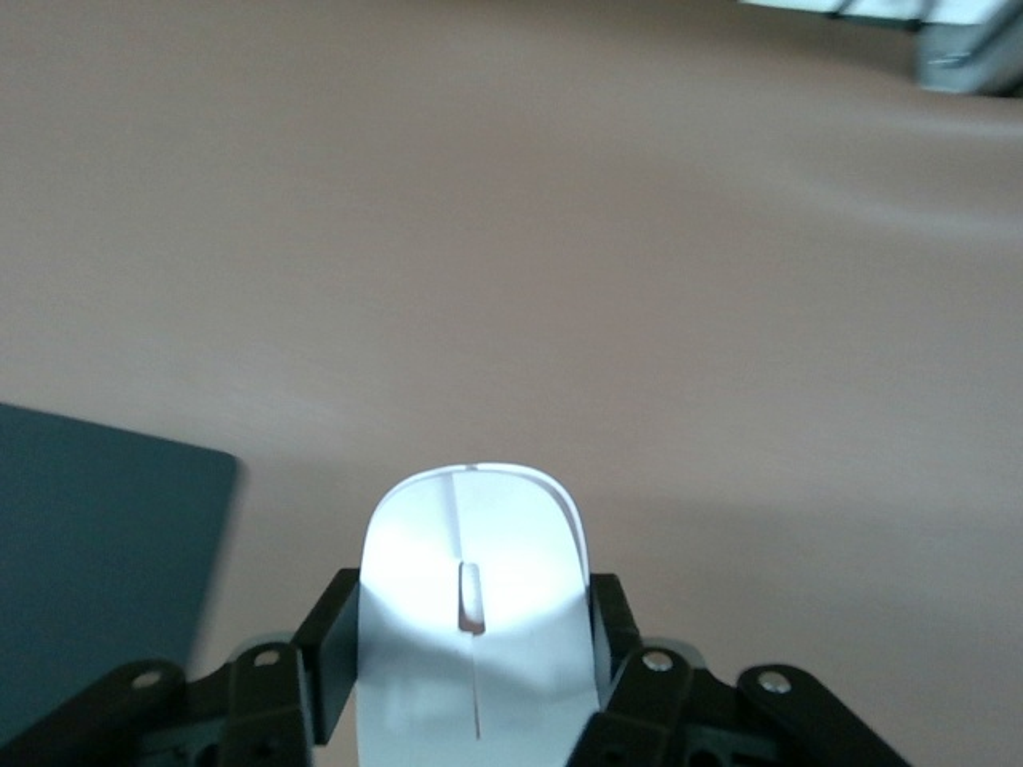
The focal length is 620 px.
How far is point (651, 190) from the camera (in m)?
0.340
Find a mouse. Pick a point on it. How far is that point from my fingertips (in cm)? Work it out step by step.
Where the fingertips would meet: at (477, 624), depth ≈ 16.4 cm
Mouse: at (473, 574), depth ≈ 14.2 cm
Forward = object depth - fingertip depth = 14.2 - 16.4 = -2.2 cm
Right of the fingertips ≈ 0.1 cm
Down from the fingertips ≈ -2.0 cm
Straight-line distance = √(forward² + right² + down²) = √((-2.2)² + 0.1² + (-2.0)²) = 3.0 cm
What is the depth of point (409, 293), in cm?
33.7
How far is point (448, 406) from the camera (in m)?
0.328
